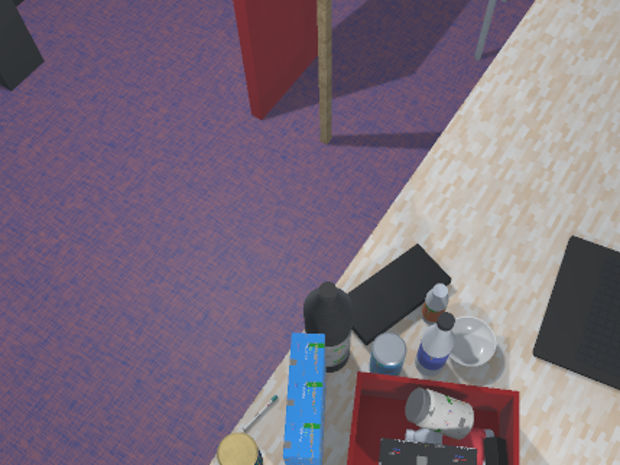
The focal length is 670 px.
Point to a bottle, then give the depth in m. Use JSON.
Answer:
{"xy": [435, 303], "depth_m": 1.322}

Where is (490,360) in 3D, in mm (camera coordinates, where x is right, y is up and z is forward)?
(373, -265, 1361)

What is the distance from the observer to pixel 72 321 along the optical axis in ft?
7.648

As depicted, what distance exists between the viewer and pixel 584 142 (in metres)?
1.629

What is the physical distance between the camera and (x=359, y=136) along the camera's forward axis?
2.694 m

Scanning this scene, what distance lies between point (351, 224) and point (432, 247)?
1006 millimetres

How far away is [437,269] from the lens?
1.442m

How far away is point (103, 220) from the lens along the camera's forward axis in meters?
2.532

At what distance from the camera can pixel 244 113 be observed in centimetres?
276.7

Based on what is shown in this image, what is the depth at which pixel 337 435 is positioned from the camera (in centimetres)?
129.4

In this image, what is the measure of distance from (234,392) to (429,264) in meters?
1.007

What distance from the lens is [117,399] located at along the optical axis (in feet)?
7.178

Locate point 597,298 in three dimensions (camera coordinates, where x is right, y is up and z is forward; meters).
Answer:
(0.615, -0.141, 1.409)
